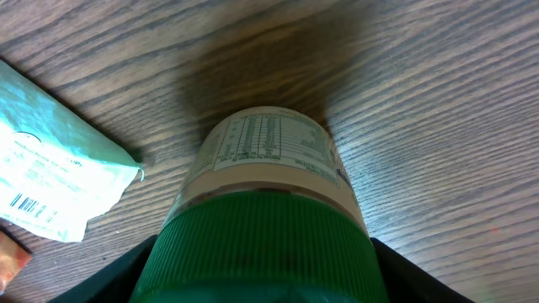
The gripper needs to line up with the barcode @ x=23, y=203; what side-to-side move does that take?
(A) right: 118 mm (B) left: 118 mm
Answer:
(B)
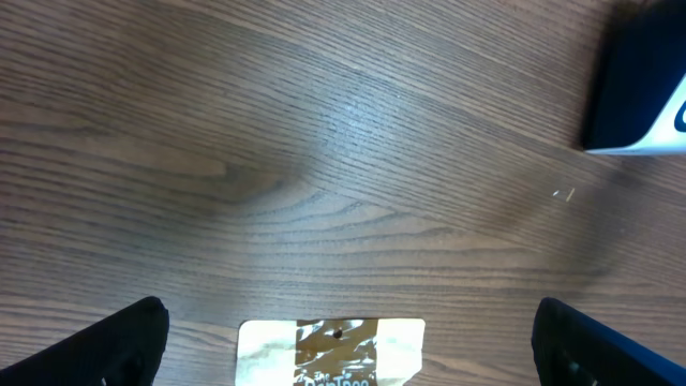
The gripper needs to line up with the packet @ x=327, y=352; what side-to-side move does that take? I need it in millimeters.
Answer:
Left: 14 mm.
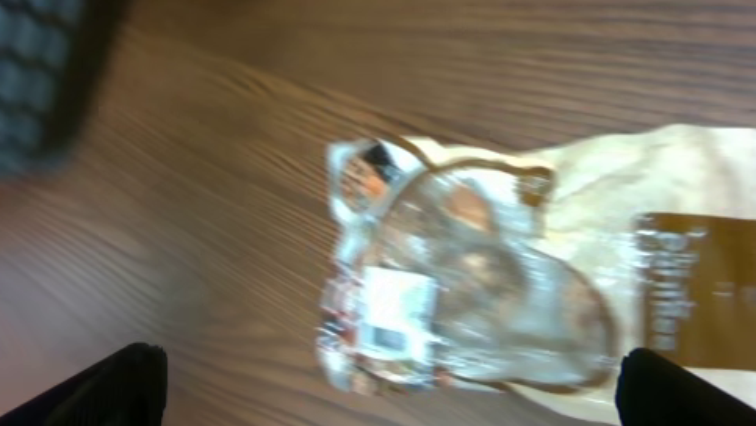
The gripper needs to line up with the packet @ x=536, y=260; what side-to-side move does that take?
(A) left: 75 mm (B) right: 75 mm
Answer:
(B)
